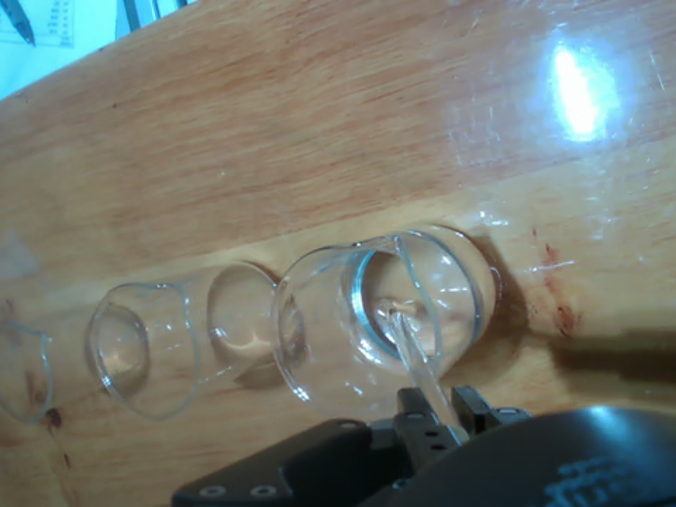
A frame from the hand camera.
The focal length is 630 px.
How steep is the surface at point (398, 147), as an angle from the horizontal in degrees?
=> About 0°.
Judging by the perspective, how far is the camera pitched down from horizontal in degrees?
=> About 61°.
